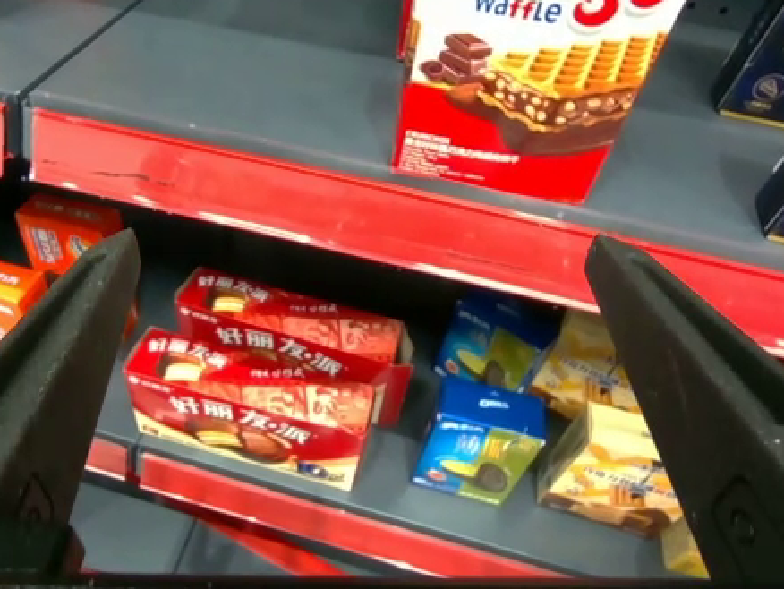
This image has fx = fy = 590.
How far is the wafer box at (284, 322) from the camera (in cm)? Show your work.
Real span ≈ 25.9 cm
Edges: (188, 278), (409, 381)
Apparent span = √((409 − 188)² + (381 − 278)²) = 244 px
Distance from the camera = focal length × real span ÷ apparent span = 590 × 25.9 ÷ 244 = 62.6 cm
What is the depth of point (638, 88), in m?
0.249
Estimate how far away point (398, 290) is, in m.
0.788
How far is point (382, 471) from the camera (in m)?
0.640
